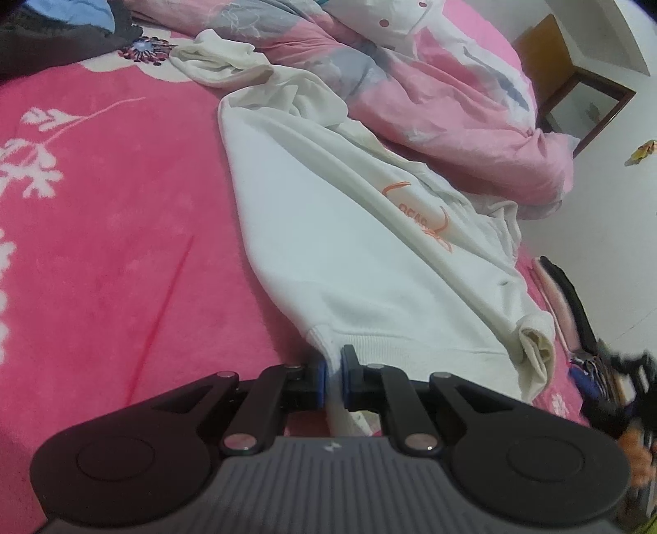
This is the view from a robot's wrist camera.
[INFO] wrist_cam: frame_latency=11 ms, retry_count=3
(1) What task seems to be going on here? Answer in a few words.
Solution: Folding or handling clothing
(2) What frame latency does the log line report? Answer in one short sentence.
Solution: The frame latency is 11 ms.
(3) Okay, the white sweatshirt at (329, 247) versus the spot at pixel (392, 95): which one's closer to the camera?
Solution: white sweatshirt at (329, 247)
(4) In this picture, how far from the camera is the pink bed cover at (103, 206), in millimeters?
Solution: 126
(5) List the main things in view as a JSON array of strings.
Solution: ["white sweatshirt", "pink bed cover with white pattern", "pink, white and grey bedding", "dark folded clothing", "pile of folded fabric", "wood-framed mirror or window", "black gripper"]
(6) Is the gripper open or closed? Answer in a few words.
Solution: Nearly closed, on the fabric
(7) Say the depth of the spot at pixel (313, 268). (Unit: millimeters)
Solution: 184
